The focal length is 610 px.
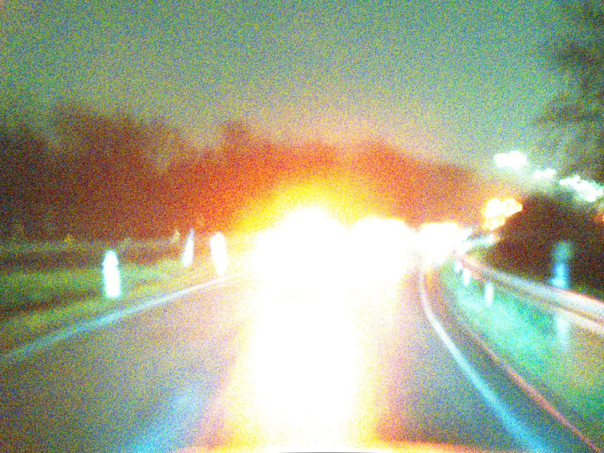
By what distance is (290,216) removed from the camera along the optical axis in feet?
38.5

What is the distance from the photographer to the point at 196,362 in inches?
260

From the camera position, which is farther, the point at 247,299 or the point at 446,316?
the point at 247,299

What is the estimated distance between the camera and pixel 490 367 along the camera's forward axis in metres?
6.66

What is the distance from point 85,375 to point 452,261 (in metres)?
16.9

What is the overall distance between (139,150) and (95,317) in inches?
2069

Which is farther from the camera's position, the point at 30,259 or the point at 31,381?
the point at 30,259

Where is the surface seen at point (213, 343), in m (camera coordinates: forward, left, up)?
(7.53, 1.09, -1.37)

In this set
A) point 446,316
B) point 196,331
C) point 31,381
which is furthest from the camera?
point 446,316

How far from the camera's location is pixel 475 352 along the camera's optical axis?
7.25 meters

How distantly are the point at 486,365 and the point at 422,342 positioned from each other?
1.21m

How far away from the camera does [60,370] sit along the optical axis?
20.9ft

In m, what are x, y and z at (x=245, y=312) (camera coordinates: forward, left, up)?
(10.40, 0.96, -1.39)

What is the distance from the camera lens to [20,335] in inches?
326

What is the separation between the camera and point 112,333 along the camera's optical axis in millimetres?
8518

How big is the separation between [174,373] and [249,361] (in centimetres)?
83

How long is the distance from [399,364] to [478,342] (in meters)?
1.62

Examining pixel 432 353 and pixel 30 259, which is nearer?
pixel 432 353

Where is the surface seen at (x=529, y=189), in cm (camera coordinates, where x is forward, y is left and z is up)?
(1887, -714, 111)

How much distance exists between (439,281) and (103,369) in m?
10.8

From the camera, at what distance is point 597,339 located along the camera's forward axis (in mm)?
6958

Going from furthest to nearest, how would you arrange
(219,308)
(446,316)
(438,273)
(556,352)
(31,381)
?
(438,273) → (219,308) → (446,316) → (556,352) → (31,381)

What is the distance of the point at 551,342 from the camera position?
23.3 ft
